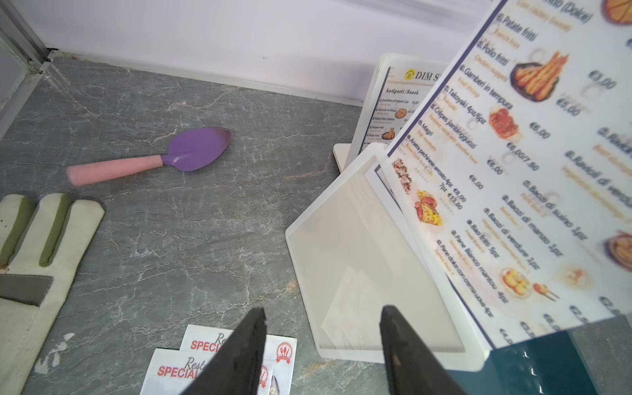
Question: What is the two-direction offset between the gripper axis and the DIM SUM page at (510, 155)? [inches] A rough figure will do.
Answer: Go 5 in to the right and 2 in up.

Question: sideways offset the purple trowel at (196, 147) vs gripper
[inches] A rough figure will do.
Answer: That's 8 in to the left.

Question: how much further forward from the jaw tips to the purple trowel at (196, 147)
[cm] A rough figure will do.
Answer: Something like 31 cm.

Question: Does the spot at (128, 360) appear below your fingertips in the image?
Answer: Yes.

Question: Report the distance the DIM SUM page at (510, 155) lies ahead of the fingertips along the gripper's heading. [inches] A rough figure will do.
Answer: 3 in ahead.

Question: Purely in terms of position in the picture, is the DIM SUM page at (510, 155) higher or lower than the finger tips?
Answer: In the picture, the DIM SUM page at (510, 155) appears higher than the finger tips.

